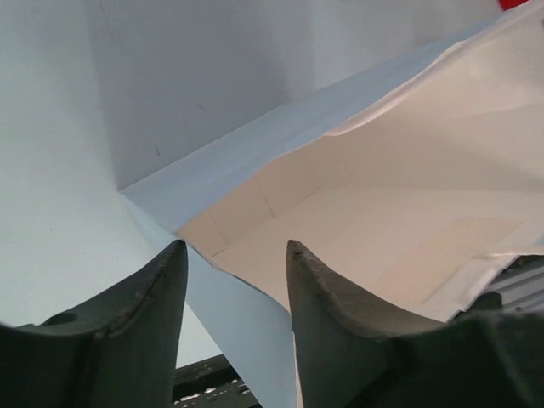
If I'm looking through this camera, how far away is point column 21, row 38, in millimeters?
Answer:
310 mm
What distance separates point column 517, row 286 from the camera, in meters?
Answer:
0.632 m
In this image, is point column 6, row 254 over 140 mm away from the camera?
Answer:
yes
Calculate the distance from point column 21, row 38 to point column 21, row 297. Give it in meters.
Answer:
0.239 m
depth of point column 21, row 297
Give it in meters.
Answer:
0.322 m
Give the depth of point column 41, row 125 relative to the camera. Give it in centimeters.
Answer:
32.1 cm
